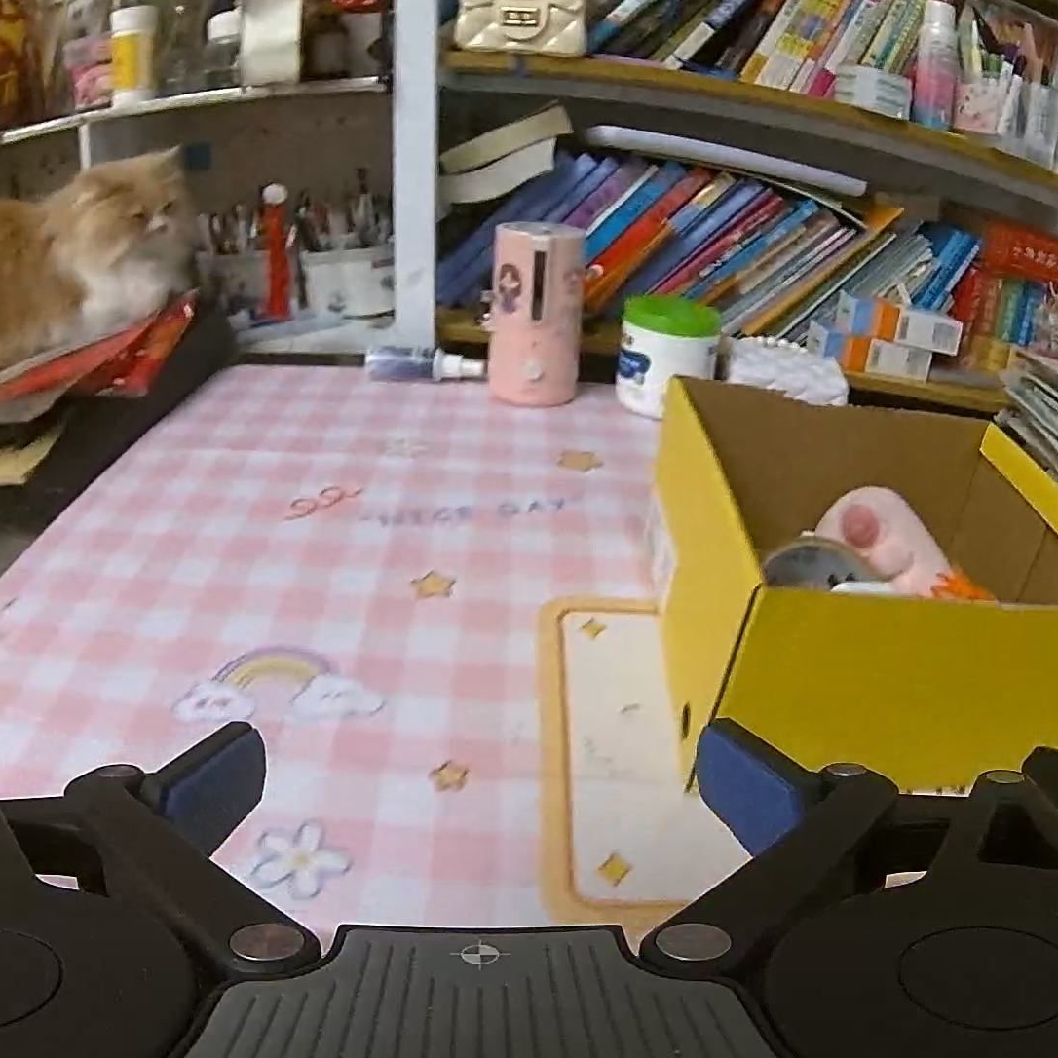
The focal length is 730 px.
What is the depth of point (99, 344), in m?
0.617
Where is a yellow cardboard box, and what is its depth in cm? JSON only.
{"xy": [920, 671], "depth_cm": 26.3}
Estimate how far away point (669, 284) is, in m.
0.766
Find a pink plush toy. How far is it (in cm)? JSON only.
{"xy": [886, 530], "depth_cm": 37.9}
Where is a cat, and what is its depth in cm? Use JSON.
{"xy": [33, 272], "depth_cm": 60.1}
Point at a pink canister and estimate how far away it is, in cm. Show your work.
Location: (537, 316)
Opposite edges: (490, 312), (581, 318)
Size in pixels = √((581 - 490)² + (318 - 312)²) = 91 px
Real size ≈ 8.4 cm
Depth = focal length · real size / size in pixels = 730 · 8.4 / 91 = 67.4 cm
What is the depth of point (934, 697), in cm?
27.1
